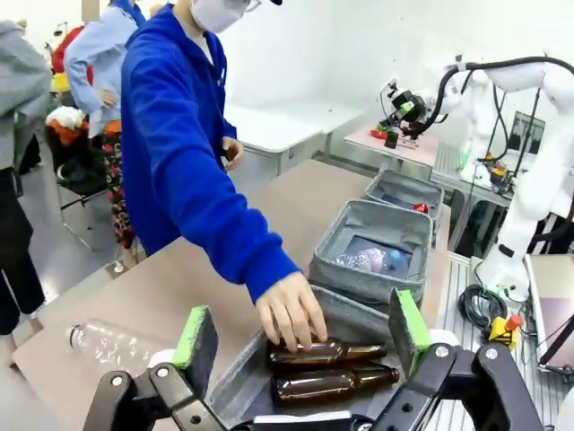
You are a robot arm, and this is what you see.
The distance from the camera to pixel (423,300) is 0.659 meters.
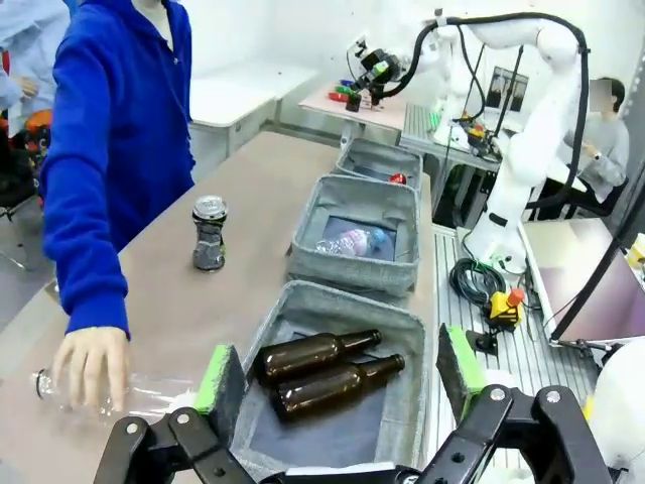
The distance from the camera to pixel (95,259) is 0.394 meters.
